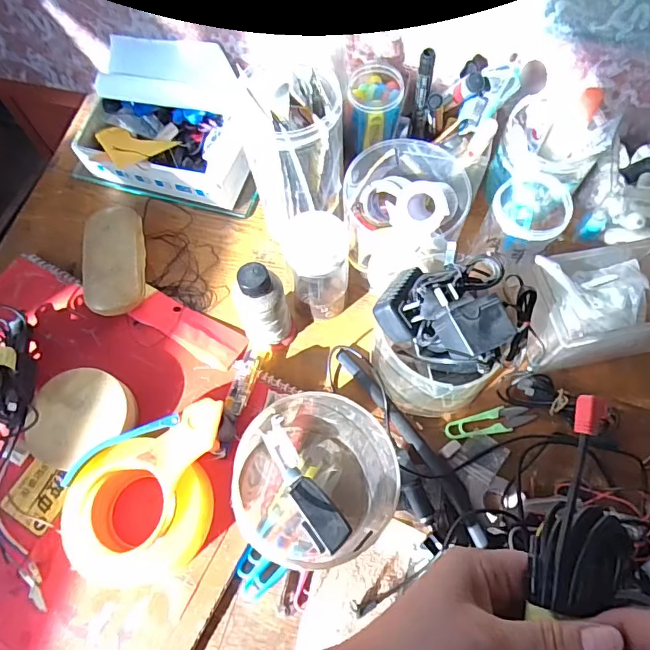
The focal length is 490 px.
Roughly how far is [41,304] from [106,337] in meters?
0.095

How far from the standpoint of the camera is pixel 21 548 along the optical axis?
44.7 cm

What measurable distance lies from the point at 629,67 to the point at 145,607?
0.697 meters

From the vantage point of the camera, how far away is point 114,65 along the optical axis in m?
0.630

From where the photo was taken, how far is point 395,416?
49.3cm

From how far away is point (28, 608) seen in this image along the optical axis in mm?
439

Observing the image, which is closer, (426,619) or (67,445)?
(426,619)

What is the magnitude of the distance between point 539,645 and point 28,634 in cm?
43.7

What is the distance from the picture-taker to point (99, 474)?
0.428m

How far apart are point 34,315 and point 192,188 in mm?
233

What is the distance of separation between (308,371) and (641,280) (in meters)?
0.349

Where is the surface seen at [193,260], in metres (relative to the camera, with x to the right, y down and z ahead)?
(-0.160, -0.079, 0.593)

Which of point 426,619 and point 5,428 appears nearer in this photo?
point 426,619

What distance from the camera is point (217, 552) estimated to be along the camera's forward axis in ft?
1.470

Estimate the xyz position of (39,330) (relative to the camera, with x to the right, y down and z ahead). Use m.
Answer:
(-0.323, 0.006, 0.551)

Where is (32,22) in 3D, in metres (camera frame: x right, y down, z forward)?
(-0.387, -0.400, 0.643)

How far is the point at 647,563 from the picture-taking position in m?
0.418

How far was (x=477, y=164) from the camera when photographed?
0.516m

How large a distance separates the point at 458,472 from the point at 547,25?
44.8cm

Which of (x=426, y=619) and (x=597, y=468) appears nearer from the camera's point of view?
(x=426, y=619)

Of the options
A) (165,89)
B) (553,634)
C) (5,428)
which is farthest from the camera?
(165,89)

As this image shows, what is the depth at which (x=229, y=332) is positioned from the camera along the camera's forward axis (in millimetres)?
546

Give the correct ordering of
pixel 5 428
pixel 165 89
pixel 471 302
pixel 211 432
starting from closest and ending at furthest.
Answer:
1. pixel 471 302
2. pixel 211 432
3. pixel 5 428
4. pixel 165 89
